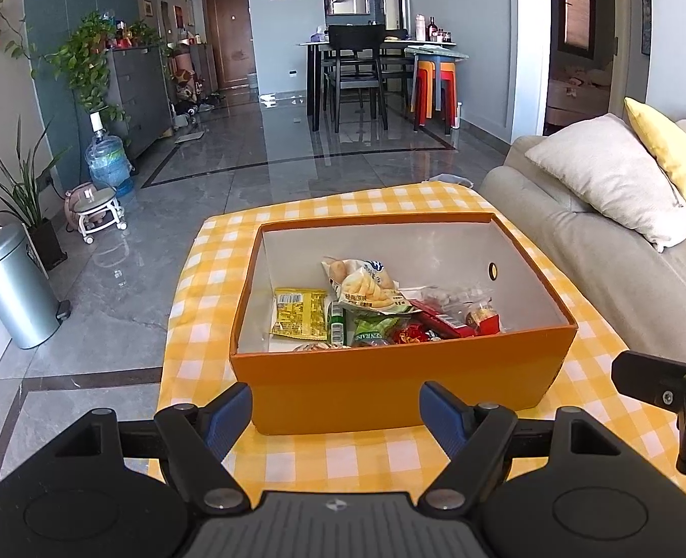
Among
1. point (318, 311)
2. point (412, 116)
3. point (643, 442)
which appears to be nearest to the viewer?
point (643, 442)

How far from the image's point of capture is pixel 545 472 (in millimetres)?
60

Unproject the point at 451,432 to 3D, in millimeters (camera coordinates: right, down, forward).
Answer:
(32, 45, 102)

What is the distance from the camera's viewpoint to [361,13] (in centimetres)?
398.9

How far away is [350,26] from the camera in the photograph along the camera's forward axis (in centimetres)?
227.0

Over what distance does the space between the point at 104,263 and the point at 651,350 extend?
1800mm

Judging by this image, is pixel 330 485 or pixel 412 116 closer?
pixel 330 485

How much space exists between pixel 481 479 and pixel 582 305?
1.660ft

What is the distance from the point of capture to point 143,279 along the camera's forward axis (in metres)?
1.272

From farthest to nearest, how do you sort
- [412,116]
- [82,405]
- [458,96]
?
[412,116] → [458,96] → [82,405]

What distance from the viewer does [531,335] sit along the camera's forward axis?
0.272 metres

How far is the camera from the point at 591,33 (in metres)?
3.309

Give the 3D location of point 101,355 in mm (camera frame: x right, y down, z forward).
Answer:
(-723, 221, 951)

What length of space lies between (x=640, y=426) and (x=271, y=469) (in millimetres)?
389

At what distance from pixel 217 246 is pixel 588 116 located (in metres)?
3.552

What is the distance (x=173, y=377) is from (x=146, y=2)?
454.7 cm

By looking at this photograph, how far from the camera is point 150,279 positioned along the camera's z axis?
1262mm

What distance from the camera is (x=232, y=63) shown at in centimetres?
479.2

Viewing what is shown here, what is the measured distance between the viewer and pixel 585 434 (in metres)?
0.077

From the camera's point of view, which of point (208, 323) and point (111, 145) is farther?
point (111, 145)

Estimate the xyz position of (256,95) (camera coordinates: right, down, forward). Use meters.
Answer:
(-1.114, -2.420, 4.464)

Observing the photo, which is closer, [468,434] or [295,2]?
[468,434]

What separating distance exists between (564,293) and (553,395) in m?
0.198
